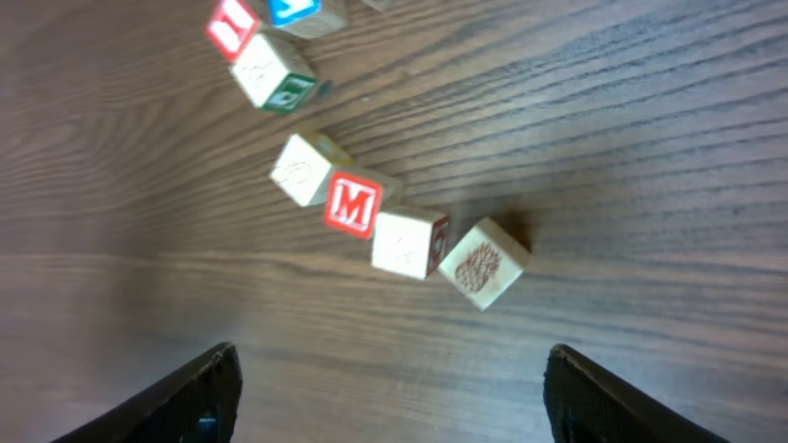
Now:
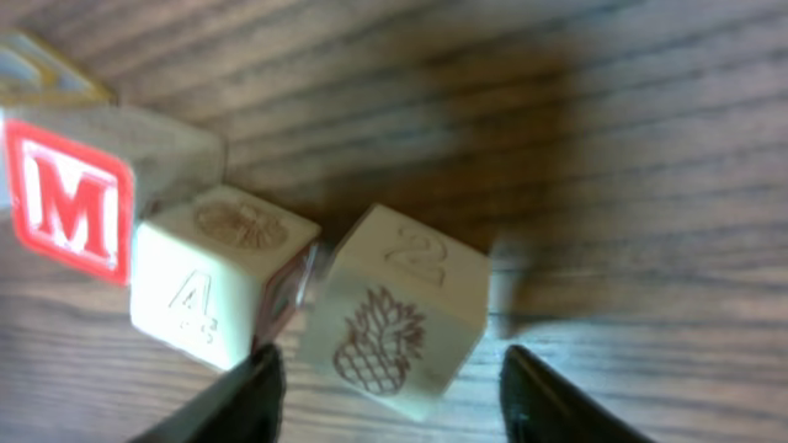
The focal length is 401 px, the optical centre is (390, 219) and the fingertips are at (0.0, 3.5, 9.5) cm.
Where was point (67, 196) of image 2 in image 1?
[351, 200]
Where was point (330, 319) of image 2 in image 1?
[462, 252]
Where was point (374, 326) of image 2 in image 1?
[479, 259]
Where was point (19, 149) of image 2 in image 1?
[336, 182]
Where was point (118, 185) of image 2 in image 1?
[375, 194]
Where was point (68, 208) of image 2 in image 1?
[350, 205]
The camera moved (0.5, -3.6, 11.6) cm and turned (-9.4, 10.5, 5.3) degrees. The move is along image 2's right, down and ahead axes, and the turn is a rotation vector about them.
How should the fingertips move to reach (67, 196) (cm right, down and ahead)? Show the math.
In image 1: (351, 200)
Lens distortion: small
With the camera's turn undone = (351, 200) rotated by (9.4, -10.5, -5.3) degrees = (268, 138)
Parallax in x = 268 - 67 = 201 px
Pixels from centre = 268 - 390 = -122 px
Depth = (focal length · move right - pixels from centre · move ahead) / parallax = (401 · 0.5 - (-122) · 11.6) / 201 = (200.5 - (-1415.2)) / 201 = 1615.7 / 201 = 8.0 cm
Right of the camera = (x - centre x) · depth / focal length = (67 - 390) · 8.0 / 401 = -6.4 cm
Down from the camera = (y - centre y) · depth / focal length = (196 - 219) · 8.0 / 401 = -0.5 cm
Offset = (right, down, depth) - fingertips = (-6.4, -0.5, 8.0) - (0.0, 3.5, 9.5) = (-6.4, -4.0, -1.5) cm
Between the fingers? no
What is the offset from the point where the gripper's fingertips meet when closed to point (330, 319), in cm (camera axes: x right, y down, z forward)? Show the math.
In image 1: (462, 252)
Lens distortion: small
With the camera's turn undone = (462, 252) rotated by (9.4, -10.5, -5.3) degrees = (387, 183)
Parallax in y = 183 - 319 = -136 px
Pixels from centre = 183 - 219 = -36 px
Depth = (focal length · move down - pixels from centre · move ahead) / parallax = (401 · (-3.6) - (-36) · 11.6) / (-136) = (-1443.6 - (-417.6)) / (-136) = -1026 / (-136) = 7.5 cm
Right of the camera = (x - centre x) · depth / focal length = (330 - 390) · 7.5 / 401 = -1.1 cm
Down from the camera = (y - centre y) · depth / focal length = (319 - 219) · 7.5 / 401 = 1.9 cm
Offset = (right, down, depth) - fingertips = (-1.1, 1.9, 7.5) - (0.0, 3.5, 9.5) = (-1.1, -1.6, -2.0) cm
Between the fingers? no
